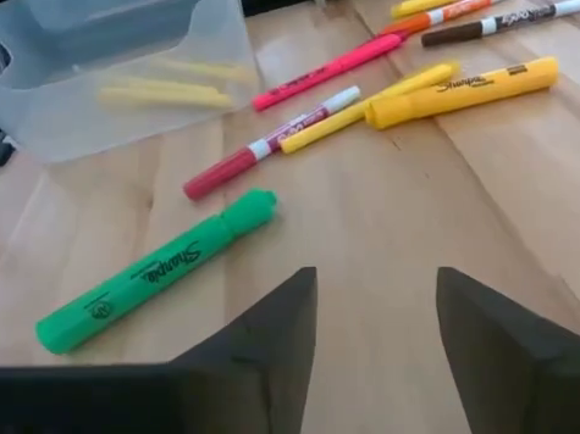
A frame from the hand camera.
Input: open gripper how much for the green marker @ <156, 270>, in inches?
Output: 0.7 inches.
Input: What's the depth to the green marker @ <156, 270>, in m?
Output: 0.185 metres.
